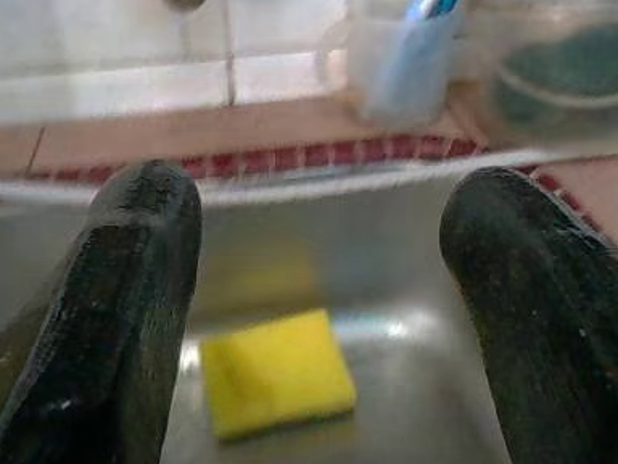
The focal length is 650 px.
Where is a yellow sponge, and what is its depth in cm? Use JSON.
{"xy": [279, 371], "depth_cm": 42.5}
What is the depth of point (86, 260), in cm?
7.0
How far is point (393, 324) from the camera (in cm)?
45.9
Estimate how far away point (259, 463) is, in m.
0.402
